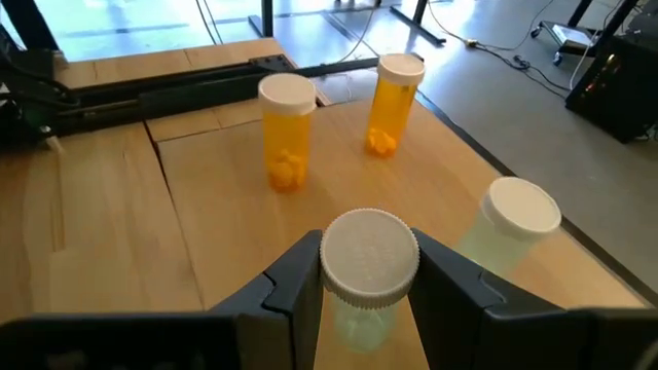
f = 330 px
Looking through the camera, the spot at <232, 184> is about 19cm away.
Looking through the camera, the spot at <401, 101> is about 19cm away.
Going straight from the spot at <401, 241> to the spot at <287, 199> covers 11cm.
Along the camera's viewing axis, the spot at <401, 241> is 9cm out.
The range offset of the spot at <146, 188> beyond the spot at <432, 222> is 18cm.
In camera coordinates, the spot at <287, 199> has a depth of 19cm.
